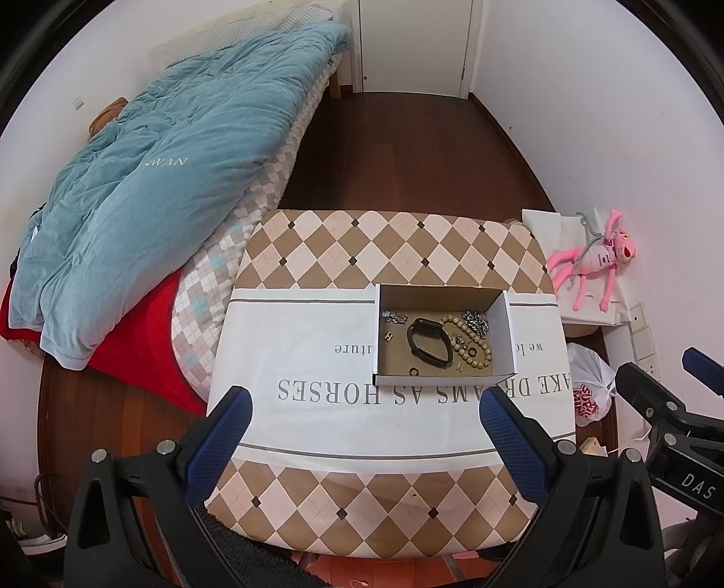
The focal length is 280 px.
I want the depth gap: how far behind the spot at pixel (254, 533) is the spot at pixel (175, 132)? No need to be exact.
301 mm
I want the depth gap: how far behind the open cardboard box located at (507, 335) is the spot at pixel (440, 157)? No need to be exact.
964 mm
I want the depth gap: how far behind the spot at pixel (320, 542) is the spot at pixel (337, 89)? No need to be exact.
1336 mm
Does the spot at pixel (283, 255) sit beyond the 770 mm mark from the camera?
no
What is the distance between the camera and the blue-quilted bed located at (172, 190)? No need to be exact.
352 mm
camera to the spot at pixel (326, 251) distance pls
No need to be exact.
468 mm
